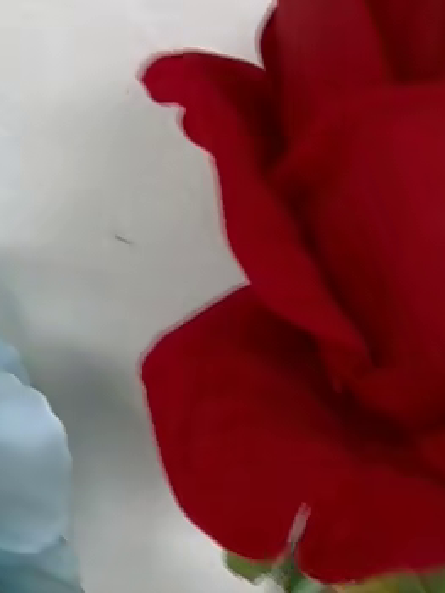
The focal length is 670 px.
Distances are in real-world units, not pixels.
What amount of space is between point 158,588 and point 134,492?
0.89 inches

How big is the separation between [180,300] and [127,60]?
1.76 inches

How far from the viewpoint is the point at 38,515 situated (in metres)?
0.108

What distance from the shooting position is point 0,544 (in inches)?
4.37

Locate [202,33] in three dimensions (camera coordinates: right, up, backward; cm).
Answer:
(-0.4, 4.6, -12.1)

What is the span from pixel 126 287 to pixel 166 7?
0.050m

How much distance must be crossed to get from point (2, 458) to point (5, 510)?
0.40 inches

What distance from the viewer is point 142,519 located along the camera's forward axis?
0.135 m

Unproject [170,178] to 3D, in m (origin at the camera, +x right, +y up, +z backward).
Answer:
(-0.010, 0.022, -0.125)

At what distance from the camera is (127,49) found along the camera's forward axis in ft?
0.404

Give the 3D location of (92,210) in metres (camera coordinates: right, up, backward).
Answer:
(-0.025, 0.016, -0.128)

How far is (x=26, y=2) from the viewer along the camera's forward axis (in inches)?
4.89

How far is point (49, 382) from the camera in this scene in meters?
0.134

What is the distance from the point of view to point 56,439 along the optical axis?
0.106m

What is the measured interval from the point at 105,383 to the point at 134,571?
42 mm

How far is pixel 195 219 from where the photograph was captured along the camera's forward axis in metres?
0.126

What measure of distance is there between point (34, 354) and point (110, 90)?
2.10 inches

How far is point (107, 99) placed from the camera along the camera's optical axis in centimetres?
12.5
